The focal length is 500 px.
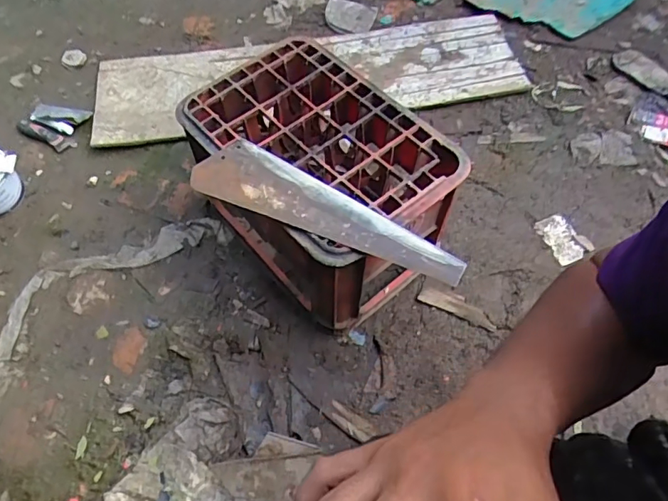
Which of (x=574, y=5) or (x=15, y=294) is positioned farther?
(x=574, y=5)

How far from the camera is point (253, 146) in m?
0.677

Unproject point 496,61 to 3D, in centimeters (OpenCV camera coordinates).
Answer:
(29.4, -34.4, 92.2)

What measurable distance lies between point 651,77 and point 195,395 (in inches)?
37.33

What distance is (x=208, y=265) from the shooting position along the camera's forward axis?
87.4cm

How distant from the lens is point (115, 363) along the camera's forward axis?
78.4 cm

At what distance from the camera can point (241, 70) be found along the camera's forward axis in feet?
2.324

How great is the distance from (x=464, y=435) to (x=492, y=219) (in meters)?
0.656

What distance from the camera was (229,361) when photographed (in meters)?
0.802

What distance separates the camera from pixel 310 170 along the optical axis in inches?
26.73

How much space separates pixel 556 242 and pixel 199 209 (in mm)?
617

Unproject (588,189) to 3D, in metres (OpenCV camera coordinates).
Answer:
(0.427, -0.102, 0.859)

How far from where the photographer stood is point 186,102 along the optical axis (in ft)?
2.299

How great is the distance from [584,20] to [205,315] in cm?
86.1

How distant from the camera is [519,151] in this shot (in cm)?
90.4

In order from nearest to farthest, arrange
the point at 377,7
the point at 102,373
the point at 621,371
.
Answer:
1. the point at 621,371
2. the point at 102,373
3. the point at 377,7

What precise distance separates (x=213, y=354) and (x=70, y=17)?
0.717 meters

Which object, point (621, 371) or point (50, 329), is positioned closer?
point (621, 371)

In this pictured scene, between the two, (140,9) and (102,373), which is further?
(140,9)

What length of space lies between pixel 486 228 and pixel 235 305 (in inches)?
17.80

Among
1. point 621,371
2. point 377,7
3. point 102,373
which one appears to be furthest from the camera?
point 377,7

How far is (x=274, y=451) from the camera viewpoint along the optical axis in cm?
72.4

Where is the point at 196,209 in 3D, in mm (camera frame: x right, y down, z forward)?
(-252, -75, 897)
